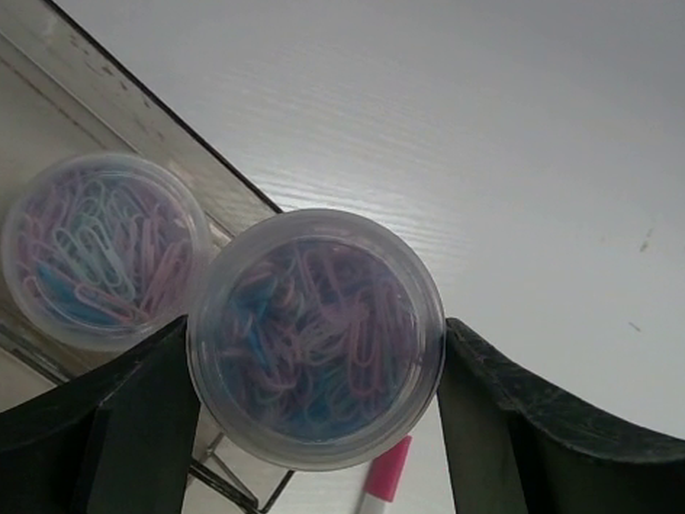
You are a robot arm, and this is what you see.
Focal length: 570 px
Work out how far point (92, 283) is from the camera's viewpoint.
Depth: 6.7 in.
Work out how far point (610, 71) is from the camera's viewpoint.
Depth: 13.7 in.
Work out how far point (230, 180) is from the camera's viewpoint.
Depth: 7.0 in.
Work out how far point (436, 259) is from the camera's viewpoint.
Depth: 11.0 in.
Work out how far point (407, 169) is from the camera's viewpoint.
Depth: 10.9 in.
Work out how far point (598, 95) is from the camera's viewpoint.
Depth: 13.4 in.
